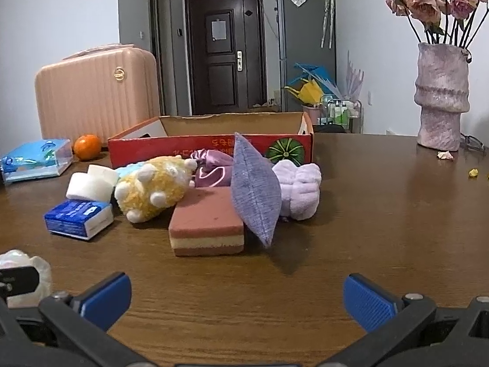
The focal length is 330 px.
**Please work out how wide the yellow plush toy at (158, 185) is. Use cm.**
5.2 centimetres

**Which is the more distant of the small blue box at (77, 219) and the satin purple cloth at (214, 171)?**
the satin purple cloth

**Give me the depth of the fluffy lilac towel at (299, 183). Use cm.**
35.8 centimetres

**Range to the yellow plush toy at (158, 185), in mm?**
332 millimetres

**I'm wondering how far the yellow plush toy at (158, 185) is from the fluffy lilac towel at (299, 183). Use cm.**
15.3 centimetres

